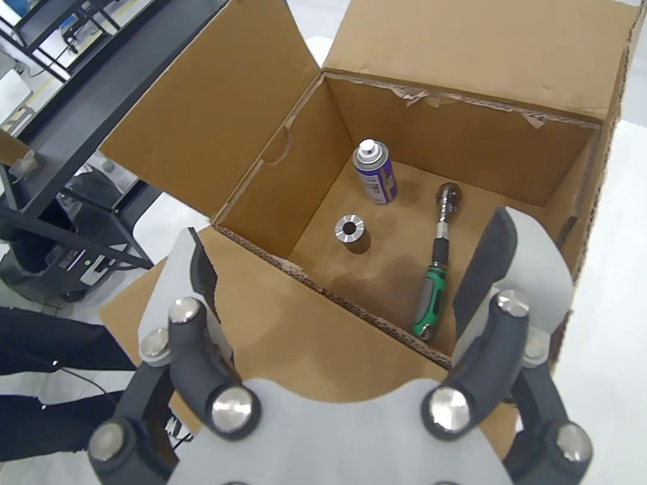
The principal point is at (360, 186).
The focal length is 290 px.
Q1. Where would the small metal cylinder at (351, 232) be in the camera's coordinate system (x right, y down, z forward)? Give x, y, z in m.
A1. (-0.006, 0.039, 0.384)

